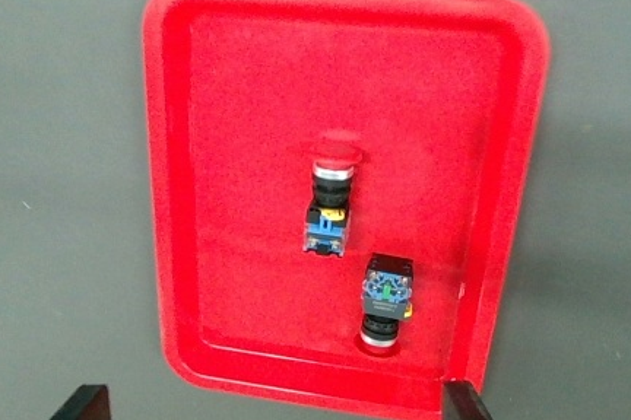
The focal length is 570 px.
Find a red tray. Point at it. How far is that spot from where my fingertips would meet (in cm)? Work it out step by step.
Where the fingertips would meet: at (278, 419), depth ≈ 16.4 cm
Red tray: at (266, 72), depth ≈ 40.7 cm
Ahead = object depth - fingertip depth = 40.7 - 16.4 = 24.3 cm
Right of the fingertips ≈ -2.4 cm
Down from the fingertips ≈ -15.9 cm
Straight-line distance = √(ahead² + right² + down²) = √(24.3² + (-2.4)² + (-15.9)²) = 29.1 cm
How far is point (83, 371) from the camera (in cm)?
54.3
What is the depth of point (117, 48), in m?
0.420
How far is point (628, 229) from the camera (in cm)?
40.3
